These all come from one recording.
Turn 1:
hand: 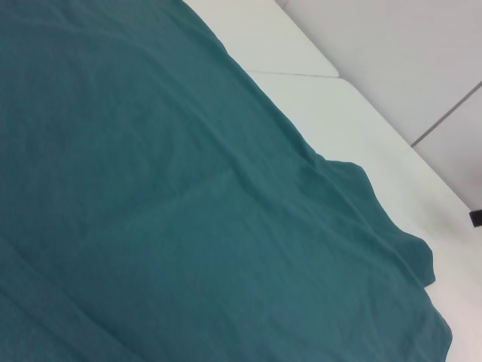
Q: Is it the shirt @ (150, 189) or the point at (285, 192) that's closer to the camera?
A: the shirt @ (150, 189)
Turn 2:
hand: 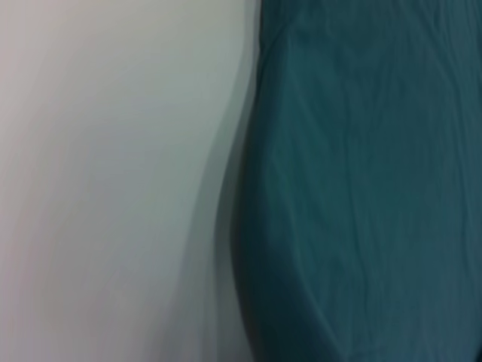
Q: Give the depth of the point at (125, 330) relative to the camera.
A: approximately 15.1cm
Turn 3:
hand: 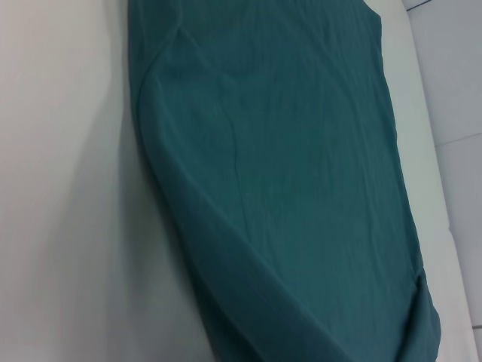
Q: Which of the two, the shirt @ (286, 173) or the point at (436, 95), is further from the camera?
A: the point at (436, 95)
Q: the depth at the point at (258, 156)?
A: approximately 32.1cm
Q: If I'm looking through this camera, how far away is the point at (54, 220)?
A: approximately 17.7cm
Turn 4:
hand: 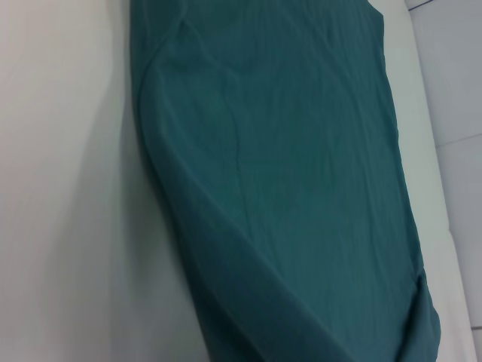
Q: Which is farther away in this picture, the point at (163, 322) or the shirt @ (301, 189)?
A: the shirt @ (301, 189)
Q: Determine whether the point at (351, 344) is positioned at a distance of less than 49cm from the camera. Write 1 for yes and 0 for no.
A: 1
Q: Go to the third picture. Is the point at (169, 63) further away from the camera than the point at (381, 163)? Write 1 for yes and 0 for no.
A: 0
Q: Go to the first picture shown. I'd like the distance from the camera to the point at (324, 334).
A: approximately 36.2cm
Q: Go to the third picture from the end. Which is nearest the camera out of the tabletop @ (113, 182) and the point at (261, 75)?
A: the tabletop @ (113, 182)
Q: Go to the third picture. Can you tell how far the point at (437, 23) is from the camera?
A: approximately 107.5cm
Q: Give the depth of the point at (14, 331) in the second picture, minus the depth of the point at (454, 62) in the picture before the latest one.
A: -89.4cm
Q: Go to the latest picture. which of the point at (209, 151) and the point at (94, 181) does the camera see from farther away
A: the point at (209, 151)
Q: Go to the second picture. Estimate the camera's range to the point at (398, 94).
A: approximately 37.6cm
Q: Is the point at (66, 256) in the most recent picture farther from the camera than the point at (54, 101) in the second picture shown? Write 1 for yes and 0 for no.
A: 1
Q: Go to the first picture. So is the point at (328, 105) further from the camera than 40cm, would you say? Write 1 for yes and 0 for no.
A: 1
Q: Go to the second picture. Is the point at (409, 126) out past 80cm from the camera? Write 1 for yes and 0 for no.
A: 0
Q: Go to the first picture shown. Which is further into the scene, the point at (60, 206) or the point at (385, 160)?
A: the point at (385, 160)
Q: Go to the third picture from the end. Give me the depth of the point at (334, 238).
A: approximately 25.7cm
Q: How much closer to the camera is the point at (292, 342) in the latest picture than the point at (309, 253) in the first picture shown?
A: 17.6cm
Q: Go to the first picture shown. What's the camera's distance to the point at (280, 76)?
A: approximately 67.8cm
